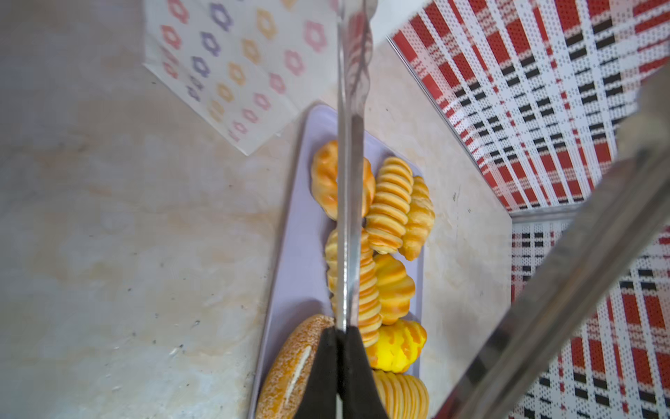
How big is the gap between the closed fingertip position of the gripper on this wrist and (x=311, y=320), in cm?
17.3

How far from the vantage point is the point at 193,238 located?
21.5cm

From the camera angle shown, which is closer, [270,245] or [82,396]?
[82,396]

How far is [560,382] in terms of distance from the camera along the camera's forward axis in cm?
59.1

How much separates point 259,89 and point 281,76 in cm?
2.6

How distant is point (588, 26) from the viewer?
1.305 feet

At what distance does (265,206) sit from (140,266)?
0.377 feet

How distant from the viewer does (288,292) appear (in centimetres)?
26.5

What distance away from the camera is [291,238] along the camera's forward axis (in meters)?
0.28

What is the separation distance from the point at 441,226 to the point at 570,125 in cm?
38.5

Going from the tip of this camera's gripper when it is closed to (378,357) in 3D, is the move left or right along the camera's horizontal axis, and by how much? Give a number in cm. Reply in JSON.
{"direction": "right", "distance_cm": 4.9}

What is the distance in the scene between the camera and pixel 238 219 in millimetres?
242

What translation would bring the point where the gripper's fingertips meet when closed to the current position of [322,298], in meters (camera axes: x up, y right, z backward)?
(-0.055, -0.021, -0.198)

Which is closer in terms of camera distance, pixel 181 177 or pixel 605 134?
pixel 181 177

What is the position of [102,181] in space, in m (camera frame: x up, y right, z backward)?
(0.019, -0.184, -0.182)

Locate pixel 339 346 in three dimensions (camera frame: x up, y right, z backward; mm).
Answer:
(-47, 0, -85)

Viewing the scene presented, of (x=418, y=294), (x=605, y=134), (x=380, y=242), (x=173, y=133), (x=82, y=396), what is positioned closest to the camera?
(x=82, y=396)

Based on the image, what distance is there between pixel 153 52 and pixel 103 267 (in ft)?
0.54

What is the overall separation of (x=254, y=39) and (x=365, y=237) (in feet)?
0.73

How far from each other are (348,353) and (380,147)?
35.6 cm

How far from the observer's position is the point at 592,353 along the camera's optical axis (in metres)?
0.58

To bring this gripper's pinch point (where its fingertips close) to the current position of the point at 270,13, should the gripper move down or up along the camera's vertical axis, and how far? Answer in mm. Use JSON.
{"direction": "up", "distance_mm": 154}

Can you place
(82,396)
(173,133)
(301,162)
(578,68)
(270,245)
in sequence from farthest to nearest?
(578,68) → (301,162) → (270,245) → (173,133) → (82,396)

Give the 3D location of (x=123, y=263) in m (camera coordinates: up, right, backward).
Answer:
(-0.041, -0.170, -0.184)

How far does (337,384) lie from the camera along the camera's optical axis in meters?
0.07

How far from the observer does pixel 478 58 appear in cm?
50.0

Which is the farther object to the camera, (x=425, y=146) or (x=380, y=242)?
(x=425, y=146)
